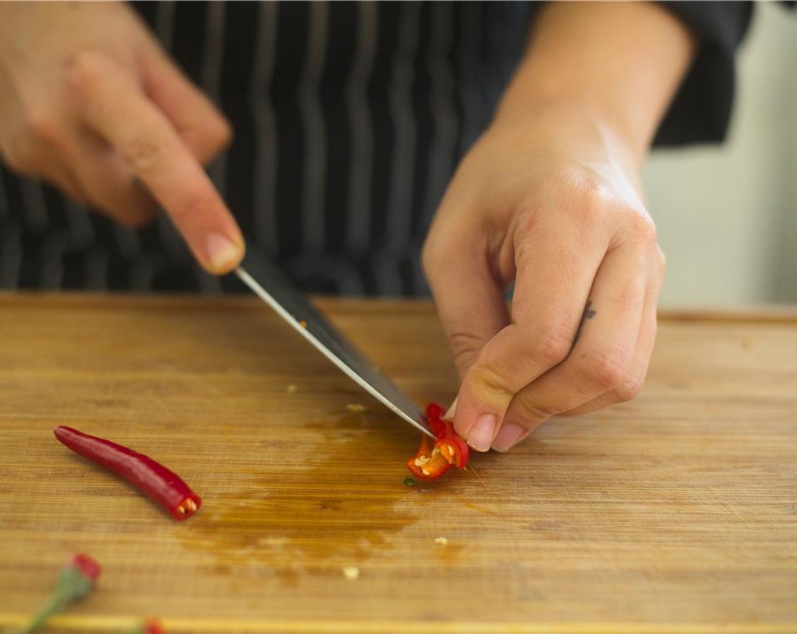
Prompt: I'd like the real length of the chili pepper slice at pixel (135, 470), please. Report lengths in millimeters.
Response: 55

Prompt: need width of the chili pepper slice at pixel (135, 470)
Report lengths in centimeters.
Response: 1

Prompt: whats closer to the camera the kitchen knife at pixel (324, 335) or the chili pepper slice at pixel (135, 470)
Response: chili pepper slice

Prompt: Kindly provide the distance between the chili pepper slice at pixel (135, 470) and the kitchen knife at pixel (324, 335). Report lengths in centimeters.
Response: 10

